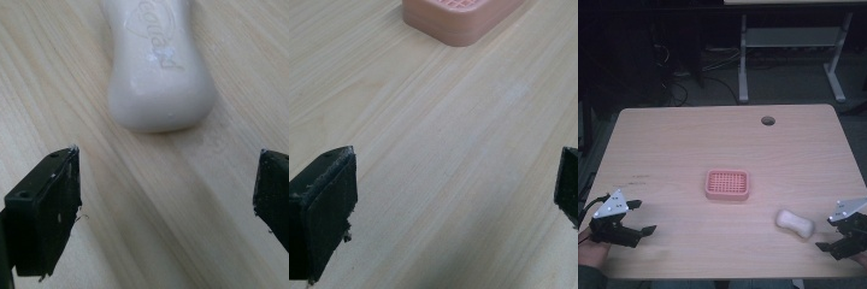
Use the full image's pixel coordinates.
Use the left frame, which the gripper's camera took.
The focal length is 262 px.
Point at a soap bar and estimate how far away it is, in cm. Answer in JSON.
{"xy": [158, 66], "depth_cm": 11.3}
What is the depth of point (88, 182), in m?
0.134
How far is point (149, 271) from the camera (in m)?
0.124
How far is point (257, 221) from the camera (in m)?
0.130
